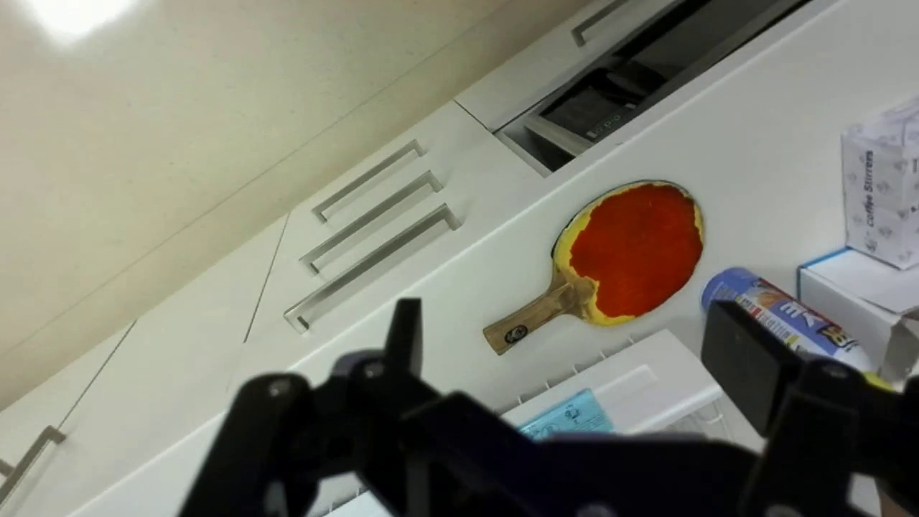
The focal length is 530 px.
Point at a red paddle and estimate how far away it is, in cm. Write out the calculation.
Location: (639, 243)
Opposite edges: (487, 339), (698, 208)
Apparent span = sqrt((698 - 487)^2 + (339 - 208)^2) = 248 px
Physical span ≈ 25.4 cm
Depth = focal length * physical span / apparent span = 530 * 25.4 / 248 = 54.3 cm
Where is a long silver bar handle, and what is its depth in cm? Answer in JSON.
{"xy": [366, 271], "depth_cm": 63.0}
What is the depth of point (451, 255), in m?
0.52
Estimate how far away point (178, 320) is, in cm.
108.1
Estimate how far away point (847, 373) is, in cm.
11.3
